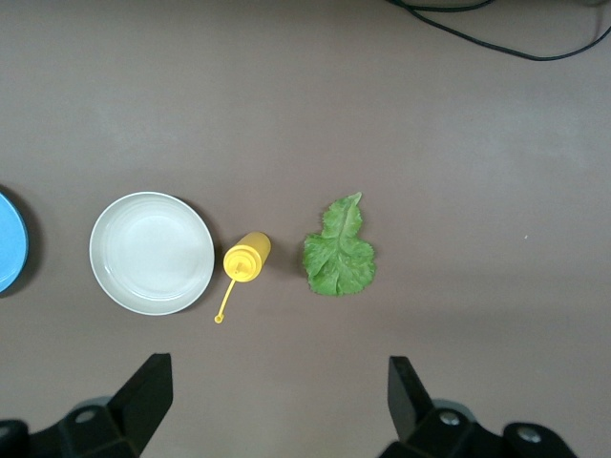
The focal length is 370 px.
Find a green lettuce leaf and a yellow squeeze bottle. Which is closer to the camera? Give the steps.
Green lettuce leaf: at (338, 260), depth ≈ 58.5 cm
Yellow squeeze bottle: at (244, 260), depth ≈ 44.9 cm
Comparison: 44.9 < 58.5
Answer: yellow squeeze bottle
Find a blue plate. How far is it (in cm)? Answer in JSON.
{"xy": [13, 233], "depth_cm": 58.4}
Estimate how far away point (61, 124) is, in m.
0.579
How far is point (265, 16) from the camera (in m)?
0.551
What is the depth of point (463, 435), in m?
0.097
